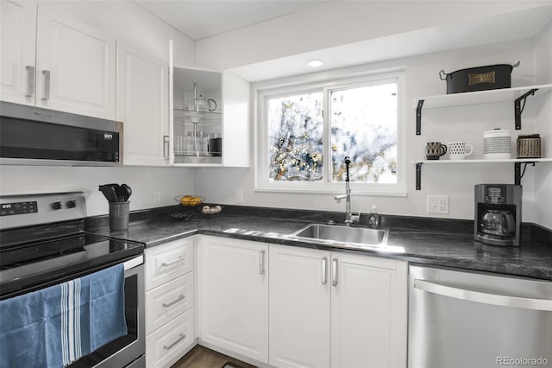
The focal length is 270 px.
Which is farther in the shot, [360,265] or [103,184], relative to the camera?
[103,184]

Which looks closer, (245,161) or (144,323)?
(144,323)

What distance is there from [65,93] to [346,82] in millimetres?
1897

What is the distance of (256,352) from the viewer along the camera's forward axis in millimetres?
1772

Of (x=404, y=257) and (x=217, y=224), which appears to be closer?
(x=404, y=257)

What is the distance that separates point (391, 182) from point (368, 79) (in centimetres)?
83

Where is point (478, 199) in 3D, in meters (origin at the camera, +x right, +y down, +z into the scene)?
(1.15, 0.09, 1.57)

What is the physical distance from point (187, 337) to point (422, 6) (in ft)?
8.46

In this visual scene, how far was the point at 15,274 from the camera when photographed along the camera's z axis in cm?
107

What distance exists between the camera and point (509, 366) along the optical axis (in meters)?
1.22

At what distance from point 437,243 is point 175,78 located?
2169 millimetres

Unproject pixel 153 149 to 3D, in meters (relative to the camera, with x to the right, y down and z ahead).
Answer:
(-0.86, -0.25, 1.93)

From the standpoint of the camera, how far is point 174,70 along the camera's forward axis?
6.86ft

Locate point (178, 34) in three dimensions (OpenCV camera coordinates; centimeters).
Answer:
(-84, -128, 235)

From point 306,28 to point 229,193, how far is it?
1539mm

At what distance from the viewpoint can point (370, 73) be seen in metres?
2.14

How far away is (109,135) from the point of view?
1634mm

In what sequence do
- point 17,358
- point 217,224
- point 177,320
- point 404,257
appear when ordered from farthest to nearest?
point 217,224, point 177,320, point 404,257, point 17,358

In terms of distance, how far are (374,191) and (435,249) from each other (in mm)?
748

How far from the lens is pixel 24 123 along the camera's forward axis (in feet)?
4.23

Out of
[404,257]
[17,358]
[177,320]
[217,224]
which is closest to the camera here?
[17,358]

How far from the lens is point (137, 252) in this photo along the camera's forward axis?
4.90 ft

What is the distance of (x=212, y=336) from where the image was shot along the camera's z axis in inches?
75.7
